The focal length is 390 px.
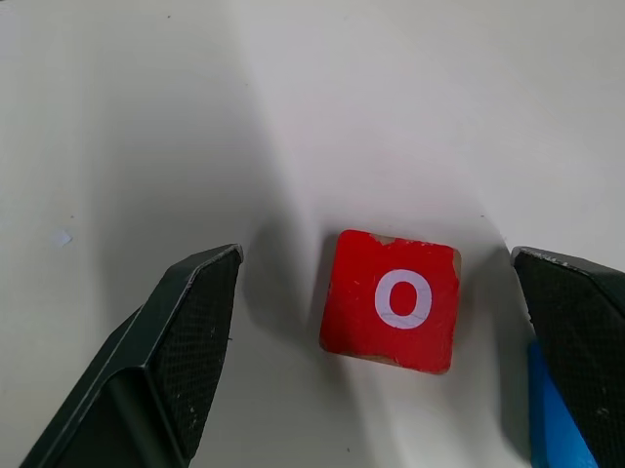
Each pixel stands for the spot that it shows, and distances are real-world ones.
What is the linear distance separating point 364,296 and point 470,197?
0.046 metres

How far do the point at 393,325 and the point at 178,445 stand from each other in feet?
0.178

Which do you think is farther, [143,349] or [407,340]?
[407,340]

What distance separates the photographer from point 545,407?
0.090 m

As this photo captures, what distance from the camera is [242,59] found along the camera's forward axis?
134mm

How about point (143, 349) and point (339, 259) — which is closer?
point (143, 349)

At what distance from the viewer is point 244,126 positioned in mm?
128

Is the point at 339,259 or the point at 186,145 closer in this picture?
the point at 339,259

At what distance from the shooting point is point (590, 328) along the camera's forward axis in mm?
70

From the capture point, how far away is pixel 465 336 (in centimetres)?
10.6

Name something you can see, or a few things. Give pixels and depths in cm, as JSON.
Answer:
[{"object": "blue block", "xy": [552, 419], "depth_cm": 8.8}]

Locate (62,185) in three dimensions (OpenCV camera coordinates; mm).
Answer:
(-84, -16, 132)

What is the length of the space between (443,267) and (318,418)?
5.3cm

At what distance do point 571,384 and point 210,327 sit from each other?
7.4 centimetres

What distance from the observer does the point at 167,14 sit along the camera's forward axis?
0.143 metres

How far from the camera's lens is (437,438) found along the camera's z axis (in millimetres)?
101

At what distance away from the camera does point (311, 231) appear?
11.7cm

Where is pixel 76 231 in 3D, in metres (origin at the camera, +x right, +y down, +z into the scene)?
(-0.076, 0.000, 0.127)
